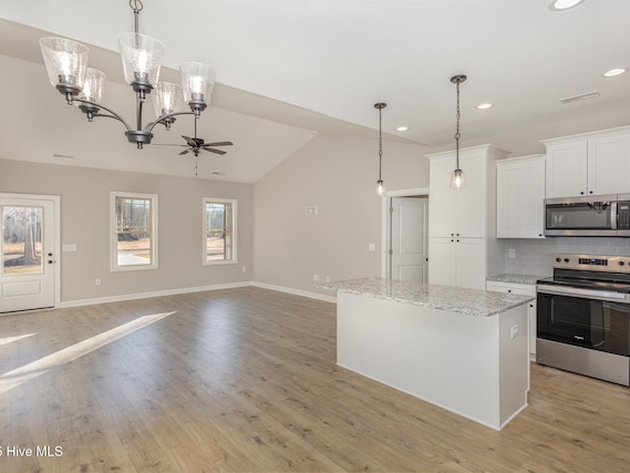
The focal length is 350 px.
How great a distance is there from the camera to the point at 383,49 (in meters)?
2.63

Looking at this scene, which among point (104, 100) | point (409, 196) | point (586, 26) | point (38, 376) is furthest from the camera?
point (409, 196)

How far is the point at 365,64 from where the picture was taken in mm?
2890

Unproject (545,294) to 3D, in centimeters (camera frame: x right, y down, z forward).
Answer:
(247, 62, 378)

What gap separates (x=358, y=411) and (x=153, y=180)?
21.7ft

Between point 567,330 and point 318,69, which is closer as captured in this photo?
point 318,69

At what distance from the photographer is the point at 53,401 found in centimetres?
305

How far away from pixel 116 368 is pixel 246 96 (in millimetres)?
3185

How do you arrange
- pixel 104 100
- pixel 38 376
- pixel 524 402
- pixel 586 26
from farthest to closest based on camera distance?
pixel 104 100 > pixel 38 376 > pixel 524 402 > pixel 586 26

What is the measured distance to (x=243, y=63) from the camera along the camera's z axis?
2.94m

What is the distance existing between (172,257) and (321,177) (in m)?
3.79

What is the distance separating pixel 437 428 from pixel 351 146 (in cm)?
514

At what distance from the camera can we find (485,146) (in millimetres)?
4278

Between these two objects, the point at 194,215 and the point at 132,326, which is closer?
the point at 132,326

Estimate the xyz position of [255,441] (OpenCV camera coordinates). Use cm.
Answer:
(-42, 144, 248)

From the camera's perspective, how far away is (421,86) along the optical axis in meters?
3.28

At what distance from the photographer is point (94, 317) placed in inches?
233

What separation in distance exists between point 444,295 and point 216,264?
261 inches

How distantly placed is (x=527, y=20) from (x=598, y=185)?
2.29 m

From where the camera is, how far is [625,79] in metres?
3.05

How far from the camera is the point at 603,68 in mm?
2828

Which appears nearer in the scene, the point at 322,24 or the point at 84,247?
the point at 322,24

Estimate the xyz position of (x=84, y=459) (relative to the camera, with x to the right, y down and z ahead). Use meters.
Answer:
(-1.49, 1.44, 2.28)
